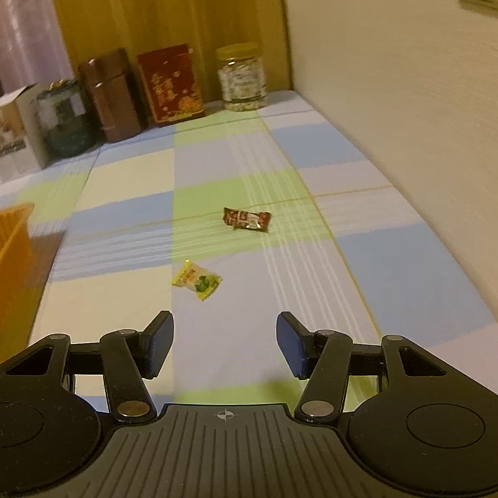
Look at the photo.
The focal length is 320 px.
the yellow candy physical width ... 0.028 m
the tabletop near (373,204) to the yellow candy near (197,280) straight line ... 0.228 m
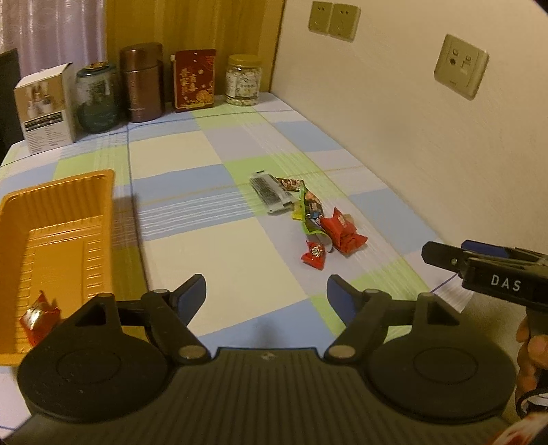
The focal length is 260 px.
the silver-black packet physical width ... 0.040 m
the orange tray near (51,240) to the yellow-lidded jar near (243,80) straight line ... 0.586 m
